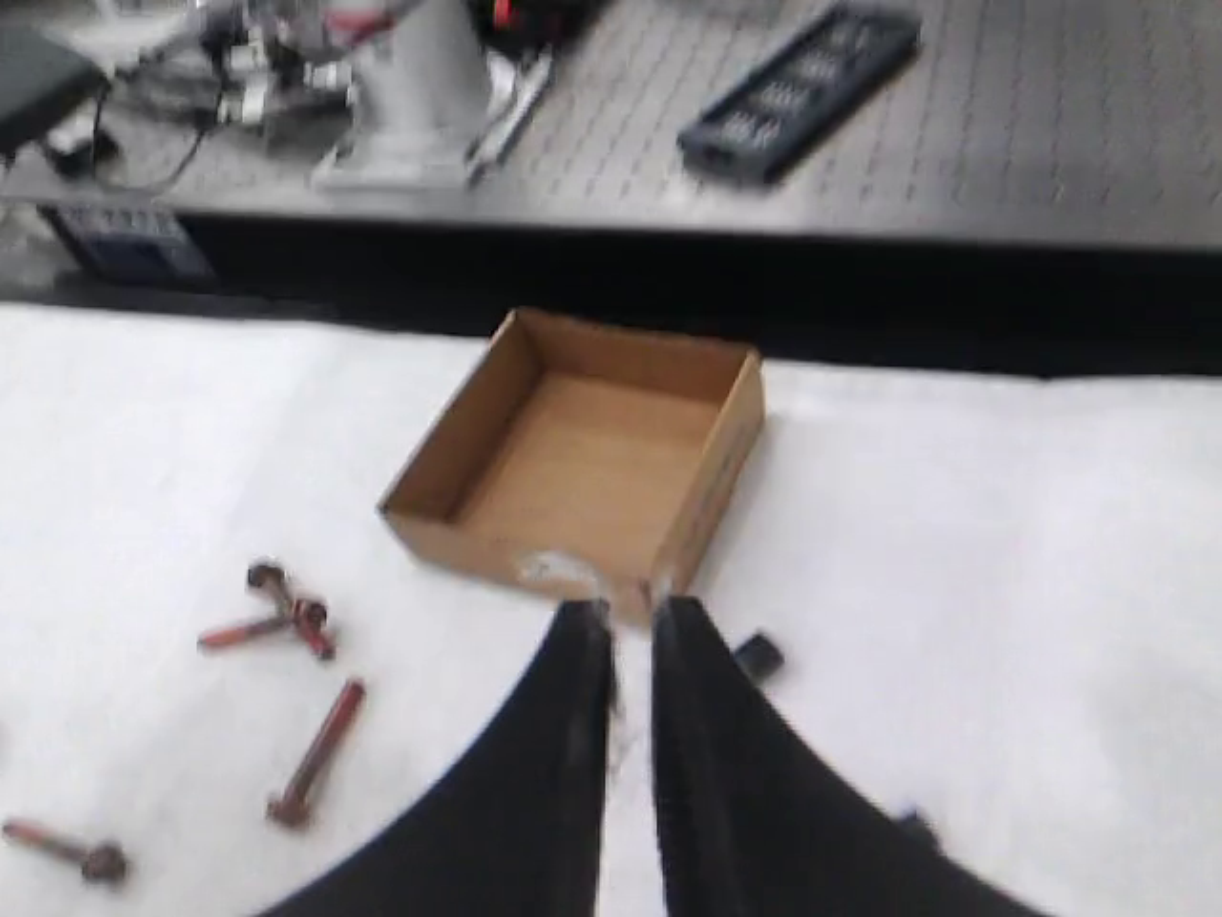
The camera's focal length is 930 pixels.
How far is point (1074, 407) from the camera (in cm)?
47.7
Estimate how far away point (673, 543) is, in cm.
42.1
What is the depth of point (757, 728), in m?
0.086
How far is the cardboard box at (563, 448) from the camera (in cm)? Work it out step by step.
Real size ≈ 16.0 cm
Edges: (441, 413), (730, 497)
Apparent size = sqrt((730 - 441)^2 + (497 - 413)^2) = 301 px
Depth = focal length * real size / apparent size = 930 * 16.0 / 301 = 49.4 cm
